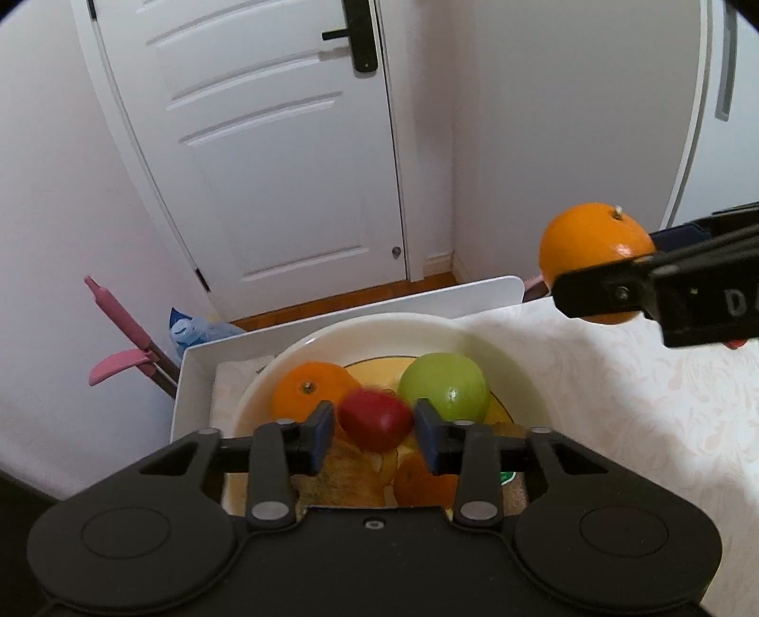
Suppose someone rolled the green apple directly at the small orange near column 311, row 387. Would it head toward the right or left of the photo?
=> left
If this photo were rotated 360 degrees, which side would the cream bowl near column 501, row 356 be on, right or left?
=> right
